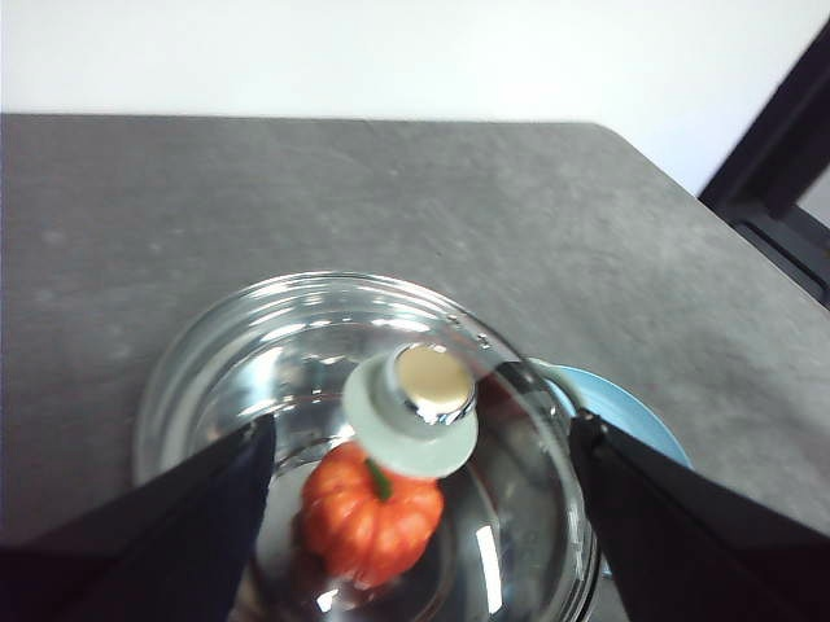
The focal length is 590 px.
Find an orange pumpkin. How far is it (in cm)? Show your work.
Pixel: (370, 518)
Edge pixels: (303, 490), (424, 546)
Span in pixels = √((424 - 303)² + (546 - 490)²) = 133 px
Actual span ≈ 7.5 cm
Depth = focal length × actual span / span in pixels = 590 × 7.5 / 133 = 33.3 cm
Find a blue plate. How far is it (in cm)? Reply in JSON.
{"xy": [601, 395], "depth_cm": 58.1}
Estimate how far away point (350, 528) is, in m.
0.314
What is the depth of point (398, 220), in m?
0.707
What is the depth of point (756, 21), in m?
1.182
